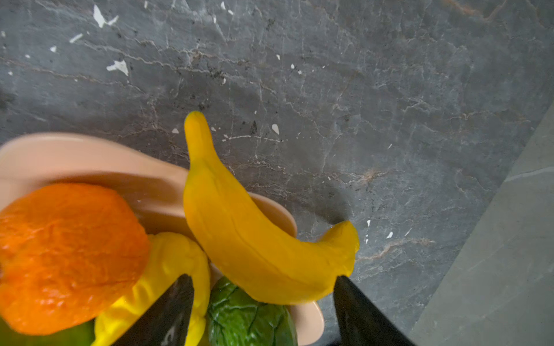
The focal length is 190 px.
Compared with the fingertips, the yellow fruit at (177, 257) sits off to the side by 5 cm to the left.
